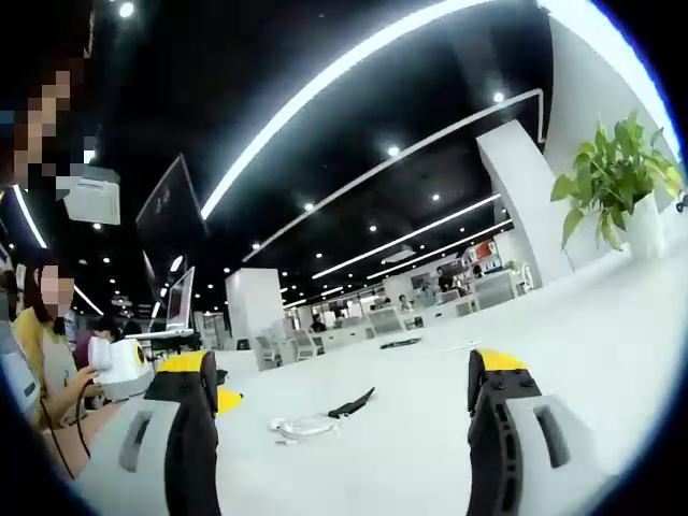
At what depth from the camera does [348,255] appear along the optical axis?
5.420m

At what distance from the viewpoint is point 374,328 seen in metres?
2.660

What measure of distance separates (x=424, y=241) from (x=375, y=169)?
3077 millimetres

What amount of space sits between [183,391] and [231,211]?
3.712 meters

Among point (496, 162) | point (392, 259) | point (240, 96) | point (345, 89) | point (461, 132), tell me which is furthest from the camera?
point (392, 259)

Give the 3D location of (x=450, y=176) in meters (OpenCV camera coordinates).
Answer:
(1.946, -1.432, 3.554)

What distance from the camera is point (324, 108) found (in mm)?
1997

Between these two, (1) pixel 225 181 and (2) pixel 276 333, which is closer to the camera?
(1) pixel 225 181

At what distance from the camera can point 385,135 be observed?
2.506 m

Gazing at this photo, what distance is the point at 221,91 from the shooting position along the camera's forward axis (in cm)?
147.7

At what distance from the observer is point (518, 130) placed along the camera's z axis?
187.1 cm

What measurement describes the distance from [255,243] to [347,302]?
2.500m

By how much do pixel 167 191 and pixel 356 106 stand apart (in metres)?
2.072

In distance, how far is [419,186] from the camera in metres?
3.724

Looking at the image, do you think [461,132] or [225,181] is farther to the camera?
[461,132]

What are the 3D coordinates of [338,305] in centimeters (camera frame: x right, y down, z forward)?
(-9.0, 115.4, 529.1)

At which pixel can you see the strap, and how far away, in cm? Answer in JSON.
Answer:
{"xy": [352, 405], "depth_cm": 27.4}

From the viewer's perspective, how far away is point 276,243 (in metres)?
4.587

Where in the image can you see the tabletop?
(430, 452)
